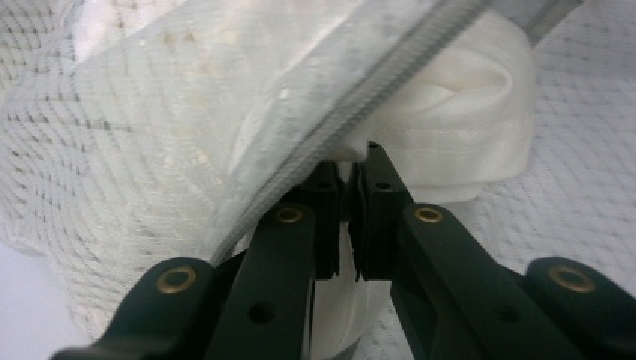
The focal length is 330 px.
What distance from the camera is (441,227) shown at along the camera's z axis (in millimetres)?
72

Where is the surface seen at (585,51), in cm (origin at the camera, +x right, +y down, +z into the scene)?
(12.6, -6.1, 15.2)

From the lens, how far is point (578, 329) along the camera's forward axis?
0.049m

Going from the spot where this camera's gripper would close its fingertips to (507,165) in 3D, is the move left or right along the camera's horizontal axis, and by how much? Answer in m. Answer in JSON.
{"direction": "right", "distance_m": 0.071}

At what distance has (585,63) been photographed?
15.1cm

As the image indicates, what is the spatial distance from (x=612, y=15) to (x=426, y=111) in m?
0.118

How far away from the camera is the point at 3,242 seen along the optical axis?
0.521 ft

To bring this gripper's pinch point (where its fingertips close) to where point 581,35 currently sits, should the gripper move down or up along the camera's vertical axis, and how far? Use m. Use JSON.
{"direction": "up", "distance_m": 0.064}

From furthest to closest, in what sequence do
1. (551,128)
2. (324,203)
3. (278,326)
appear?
(551,128) > (324,203) > (278,326)

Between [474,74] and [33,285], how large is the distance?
0.706 ft

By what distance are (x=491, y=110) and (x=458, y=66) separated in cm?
2.0

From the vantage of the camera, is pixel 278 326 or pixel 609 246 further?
pixel 609 246

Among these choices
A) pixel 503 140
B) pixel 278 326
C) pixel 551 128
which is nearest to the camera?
pixel 278 326

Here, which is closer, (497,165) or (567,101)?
(497,165)

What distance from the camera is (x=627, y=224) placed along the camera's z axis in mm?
128

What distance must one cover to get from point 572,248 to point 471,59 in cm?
8.7

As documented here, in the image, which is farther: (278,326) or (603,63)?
(603,63)

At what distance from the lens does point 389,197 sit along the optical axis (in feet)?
0.263

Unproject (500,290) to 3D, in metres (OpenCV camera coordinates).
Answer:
(0.030, 0.018, 0.052)

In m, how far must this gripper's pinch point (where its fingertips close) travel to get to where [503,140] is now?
0.070

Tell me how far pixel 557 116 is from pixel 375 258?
0.123 metres

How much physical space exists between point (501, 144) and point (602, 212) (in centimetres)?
5.2

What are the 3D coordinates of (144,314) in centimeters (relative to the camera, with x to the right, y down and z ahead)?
(-2.8, 2.2, 5.3)

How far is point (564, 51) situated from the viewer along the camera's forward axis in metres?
0.154

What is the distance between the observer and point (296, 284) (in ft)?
0.196

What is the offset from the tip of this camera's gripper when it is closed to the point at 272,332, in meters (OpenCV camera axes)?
(-0.012, 0.028, -0.057)

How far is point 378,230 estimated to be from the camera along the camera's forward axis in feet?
0.271
